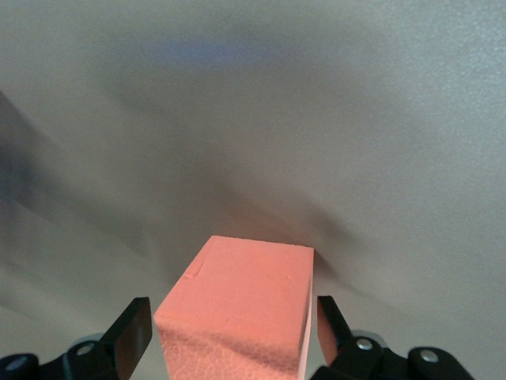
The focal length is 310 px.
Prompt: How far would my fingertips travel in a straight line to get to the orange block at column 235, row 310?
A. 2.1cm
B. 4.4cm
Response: B.

